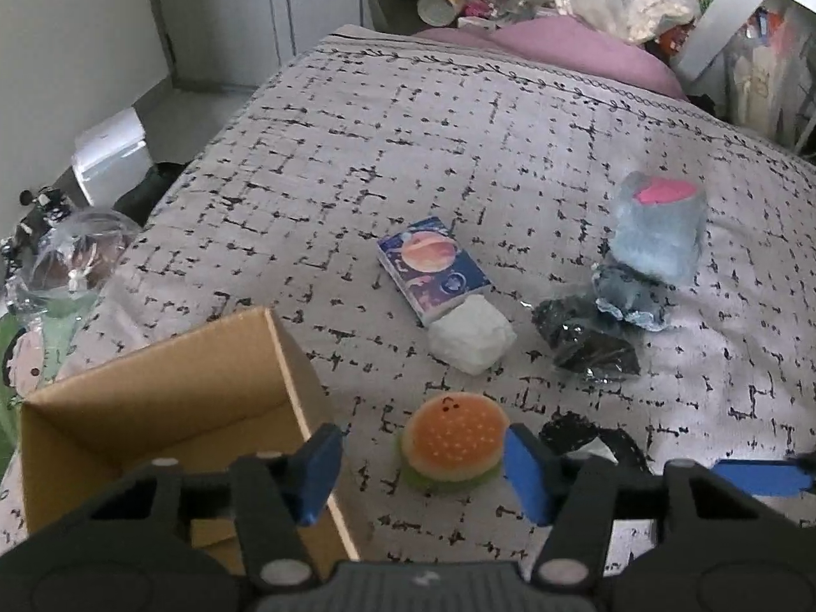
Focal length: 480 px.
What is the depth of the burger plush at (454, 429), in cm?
26.3
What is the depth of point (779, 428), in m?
0.252
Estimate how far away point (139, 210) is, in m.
0.933
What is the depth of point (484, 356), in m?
0.283
